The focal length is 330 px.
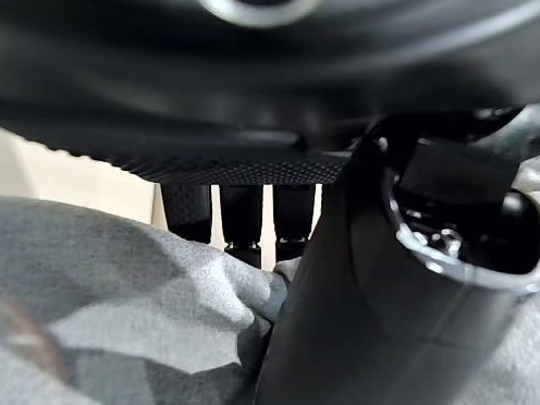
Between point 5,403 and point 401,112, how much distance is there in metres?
0.123

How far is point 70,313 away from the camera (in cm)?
10.2

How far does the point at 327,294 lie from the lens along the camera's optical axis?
0.086 m

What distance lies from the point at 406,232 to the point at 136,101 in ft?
0.181

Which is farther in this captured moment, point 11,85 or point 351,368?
point 351,368

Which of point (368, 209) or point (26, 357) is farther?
point (26, 357)

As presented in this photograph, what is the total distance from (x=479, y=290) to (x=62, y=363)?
0.370 feet

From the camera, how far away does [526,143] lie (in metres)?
0.065

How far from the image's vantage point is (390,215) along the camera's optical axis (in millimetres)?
65

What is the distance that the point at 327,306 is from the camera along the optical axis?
0.282 feet

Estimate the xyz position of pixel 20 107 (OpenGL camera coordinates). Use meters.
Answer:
(-0.039, 0.015, -0.054)

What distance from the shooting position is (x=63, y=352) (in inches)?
3.89

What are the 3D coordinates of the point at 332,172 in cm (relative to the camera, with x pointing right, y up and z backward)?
(1.7, 0.8, -8.7)

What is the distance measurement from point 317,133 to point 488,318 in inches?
2.13

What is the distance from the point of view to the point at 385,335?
77mm

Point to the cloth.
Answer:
[136,306]

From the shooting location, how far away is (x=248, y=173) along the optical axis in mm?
87
